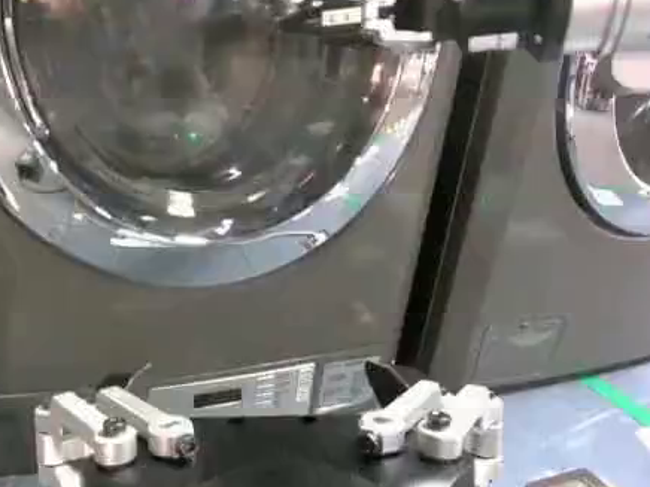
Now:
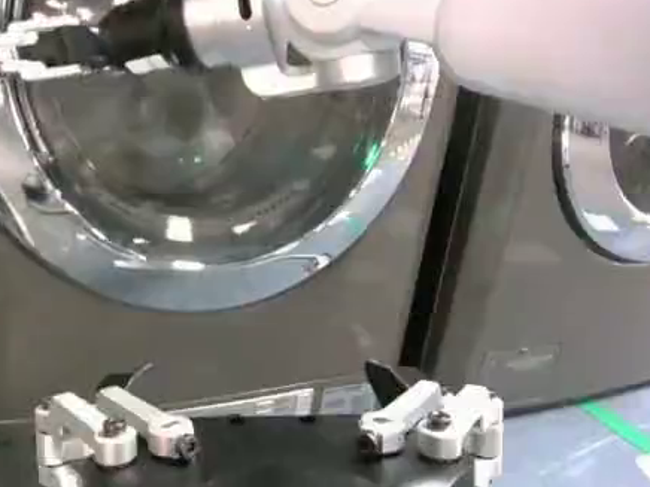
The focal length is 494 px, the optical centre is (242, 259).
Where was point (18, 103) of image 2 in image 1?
[12, 73]
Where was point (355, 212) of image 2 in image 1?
[354, 188]
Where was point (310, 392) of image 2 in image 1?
[312, 367]
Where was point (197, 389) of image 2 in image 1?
[199, 365]
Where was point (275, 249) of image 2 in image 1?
[275, 224]
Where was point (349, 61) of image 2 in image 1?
moved
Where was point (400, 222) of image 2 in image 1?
[399, 201]
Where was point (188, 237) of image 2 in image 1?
[190, 212]
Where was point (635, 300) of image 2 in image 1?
[639, 275]
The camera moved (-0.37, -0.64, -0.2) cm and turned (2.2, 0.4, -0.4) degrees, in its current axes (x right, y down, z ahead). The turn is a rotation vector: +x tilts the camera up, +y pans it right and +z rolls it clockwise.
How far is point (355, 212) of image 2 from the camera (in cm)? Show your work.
Same point in image 1: (354, 188)
Lens distortion: small
Without the rotation = (354, 188) rotated by (-2.2, -0.4, 0.4) degrees = (350, 208)
Disparity in x = 350 - 355 = -5 px, too small to triangulate
Estimated depth ≈ 63.9 cm
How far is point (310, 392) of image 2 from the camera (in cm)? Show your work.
Same point in image 1: (312, 367)
Lens distortion: small
Without the rotation = (312, 367) rotated by (-2.2, -0.4, 0.4) degrees = (308, 387)
Disparity in y = 387 - 392 = -5 px, too small to triangulate
Estimated depth ≈ 74.0 cm
